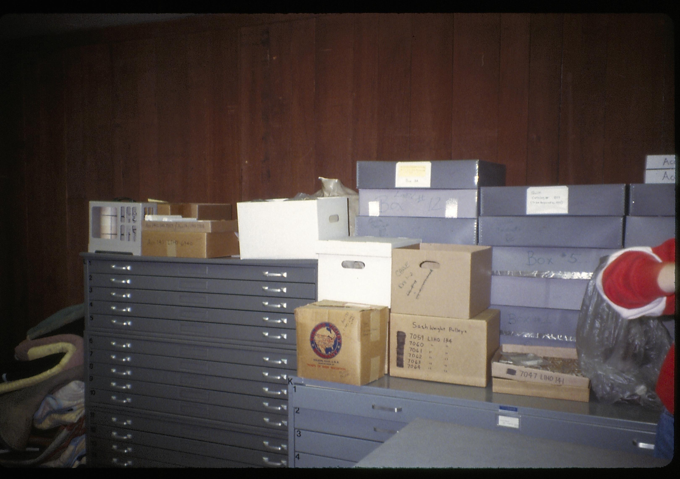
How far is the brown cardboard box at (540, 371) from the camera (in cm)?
168.8
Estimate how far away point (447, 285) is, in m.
1.816
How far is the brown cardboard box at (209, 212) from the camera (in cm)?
265.8
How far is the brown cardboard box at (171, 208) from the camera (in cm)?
261.3
